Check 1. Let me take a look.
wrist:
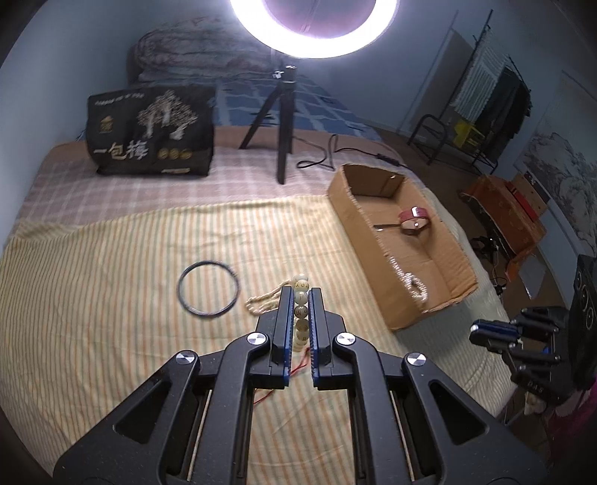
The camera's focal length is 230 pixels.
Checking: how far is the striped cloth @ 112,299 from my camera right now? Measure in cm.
About 18.5 centimeters
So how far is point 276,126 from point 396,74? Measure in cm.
About 167.7 centimeters
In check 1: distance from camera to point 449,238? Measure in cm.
About 33.3 centimeters
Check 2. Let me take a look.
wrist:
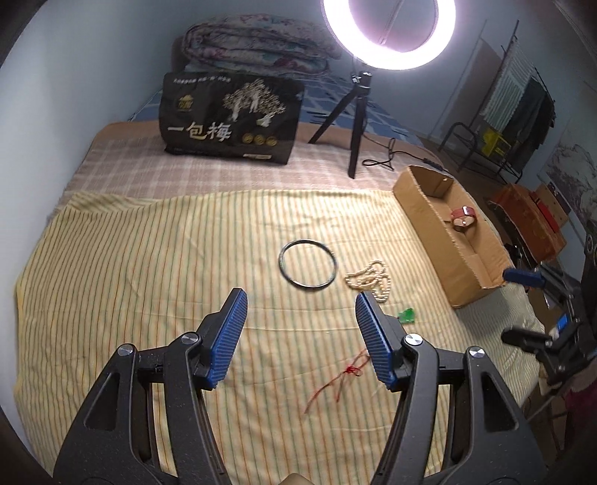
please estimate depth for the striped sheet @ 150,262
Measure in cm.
About 21.6 centimeters
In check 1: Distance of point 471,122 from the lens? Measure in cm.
About 154.5 centimeters
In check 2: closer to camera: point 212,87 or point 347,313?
Point 347,313
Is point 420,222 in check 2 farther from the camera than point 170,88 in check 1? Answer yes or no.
Yes
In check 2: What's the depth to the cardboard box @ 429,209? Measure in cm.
About 31.2 centimeters
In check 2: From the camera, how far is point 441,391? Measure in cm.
About 19.2 centimeters
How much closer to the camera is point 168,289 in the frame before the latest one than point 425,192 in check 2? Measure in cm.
21.9 centimeters
